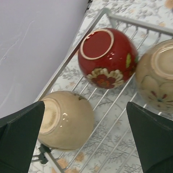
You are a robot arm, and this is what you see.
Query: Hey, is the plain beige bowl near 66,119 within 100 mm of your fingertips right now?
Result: yes
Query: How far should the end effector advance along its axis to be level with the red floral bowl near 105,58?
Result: around 92 mm
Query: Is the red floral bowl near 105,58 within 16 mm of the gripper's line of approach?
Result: no
